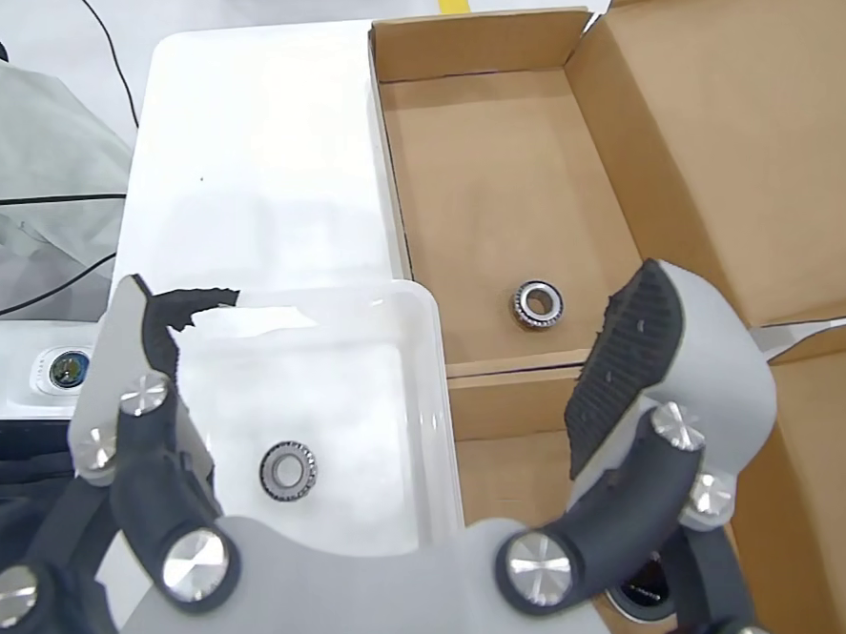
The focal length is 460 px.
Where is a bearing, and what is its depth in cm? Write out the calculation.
Pixel: (287, 471)
Edge pixels: (288, 440), (288, 502)
Span in the image = 502 - 440 = 62 px
True span ≈ 3.8 cm
Distance = focal length · true span / span in the image = 460 · 3.8 / 62 = 28.2 cm
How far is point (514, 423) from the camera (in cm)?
30.2
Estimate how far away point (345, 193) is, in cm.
40.6
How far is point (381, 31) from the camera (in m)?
0.404
